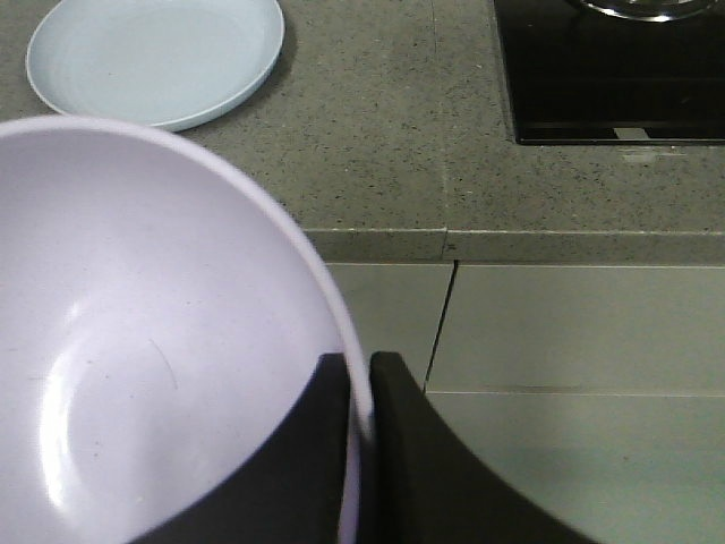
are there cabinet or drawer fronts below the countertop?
yes, there are flat fronts below the countertop.
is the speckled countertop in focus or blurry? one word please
focus
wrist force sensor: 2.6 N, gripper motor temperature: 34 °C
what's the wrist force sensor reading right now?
the wrist force sensor reads 2.6 N.
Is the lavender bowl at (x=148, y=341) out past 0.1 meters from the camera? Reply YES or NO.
YES
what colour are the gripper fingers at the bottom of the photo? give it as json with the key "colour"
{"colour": "black"}
